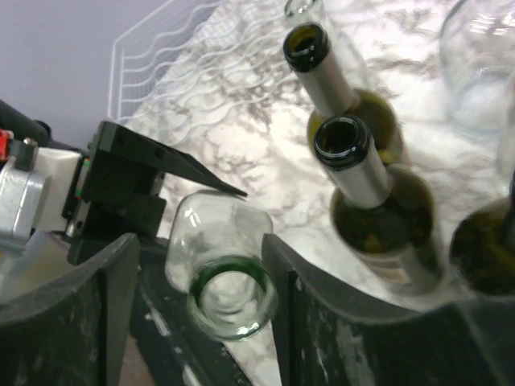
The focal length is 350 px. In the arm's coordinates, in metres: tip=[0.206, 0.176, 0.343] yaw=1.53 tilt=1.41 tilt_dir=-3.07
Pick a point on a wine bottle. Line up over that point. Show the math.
Wine bottle: at (502, 240)
Where the gripper would land: (372, 329)
Error right in the picture ≈ 0.113 m
Error up in the picture ≈ 0.010 m
Picture right, in the arm's axes = (cos(yaw), sin(yaw)) = (cos(1.53), sin(1.53)) = (0.041, 0.999)
Picture up, in the arm's axes = (-sin(yaw), cos(yaw)) = (-0.999, 0.041)
Move = error right · picture right + error up · picture up = 0.113 · (0.041, 0.999) + 0.010 · (-0.999, 0.041) = (-0.005, 0.113) m
New position = tip + move = (0.206, 0.176) + (-0.005, 0.113) = (0.201, 0.289) m
Length of the move = √((-0.005)² + 0.113²) = 0.113 m
Lined up before the move (within 0.02 m)? 0.113 ≥ 0.02, so no
